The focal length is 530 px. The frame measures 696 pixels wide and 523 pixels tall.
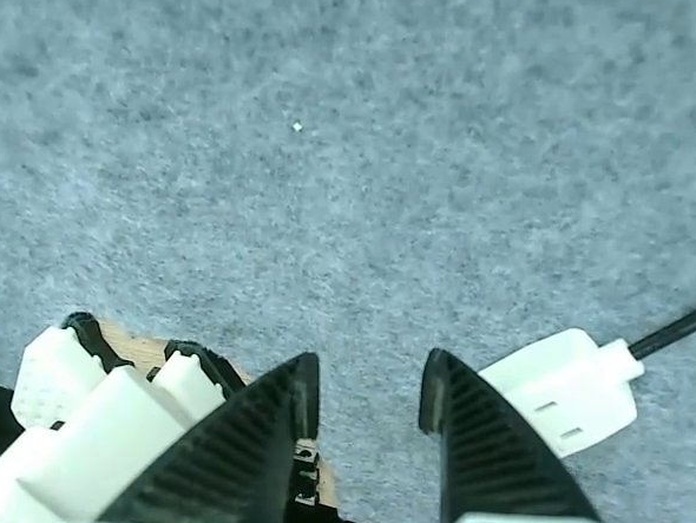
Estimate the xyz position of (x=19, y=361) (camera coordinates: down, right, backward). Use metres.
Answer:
(0.044, -0.143, -0.235)

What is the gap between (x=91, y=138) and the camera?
0.16 m

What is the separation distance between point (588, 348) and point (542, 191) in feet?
0.16

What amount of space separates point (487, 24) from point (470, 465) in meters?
0.10

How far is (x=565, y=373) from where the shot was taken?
0.485ft

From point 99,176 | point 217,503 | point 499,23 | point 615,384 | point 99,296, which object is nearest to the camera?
point 217,503

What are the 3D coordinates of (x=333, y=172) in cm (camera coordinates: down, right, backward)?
(-2.5, -0.4, -15.1)

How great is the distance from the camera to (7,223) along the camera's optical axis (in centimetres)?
19.2

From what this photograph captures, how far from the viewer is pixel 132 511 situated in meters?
0.08

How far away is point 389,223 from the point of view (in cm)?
15.5

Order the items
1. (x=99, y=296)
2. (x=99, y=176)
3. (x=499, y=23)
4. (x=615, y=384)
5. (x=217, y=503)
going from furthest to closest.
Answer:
(x=99, y=296)
(x=99, y=176)
(x=615, y=384)
(x=499, y=23)
(x=217, y=503)

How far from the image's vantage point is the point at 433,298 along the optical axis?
165 mm

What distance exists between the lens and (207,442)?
0.313ft

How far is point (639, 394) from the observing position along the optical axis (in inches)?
6.47

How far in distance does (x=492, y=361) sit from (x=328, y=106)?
0.10 meters

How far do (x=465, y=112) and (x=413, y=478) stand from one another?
14.7 cm

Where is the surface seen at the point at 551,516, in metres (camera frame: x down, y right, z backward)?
(0.038, 0.030, -0.079)

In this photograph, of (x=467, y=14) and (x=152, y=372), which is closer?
(x=467, y=14)

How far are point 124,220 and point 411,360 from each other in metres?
0.11

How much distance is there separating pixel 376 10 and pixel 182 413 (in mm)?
149

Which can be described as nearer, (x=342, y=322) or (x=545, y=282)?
(x=545, y=282)

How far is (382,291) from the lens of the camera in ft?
0.55

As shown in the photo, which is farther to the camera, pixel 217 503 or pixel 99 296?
pixel 99 296
